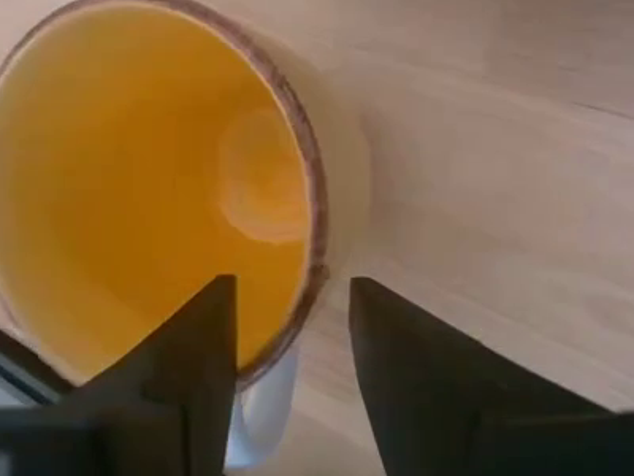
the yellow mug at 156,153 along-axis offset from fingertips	6.5 centimetres
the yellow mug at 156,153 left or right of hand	left
